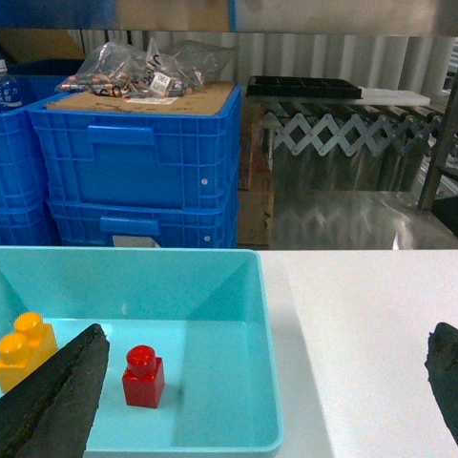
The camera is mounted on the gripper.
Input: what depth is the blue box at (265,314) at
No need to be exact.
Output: Approximately 34 cm.
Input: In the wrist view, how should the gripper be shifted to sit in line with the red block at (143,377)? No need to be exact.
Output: 9 cm to the left, 22 cm down.
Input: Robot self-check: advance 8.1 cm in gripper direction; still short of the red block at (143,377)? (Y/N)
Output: Y.
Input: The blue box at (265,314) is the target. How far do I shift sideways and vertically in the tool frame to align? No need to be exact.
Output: 2 cm to the right, 16 cm down.
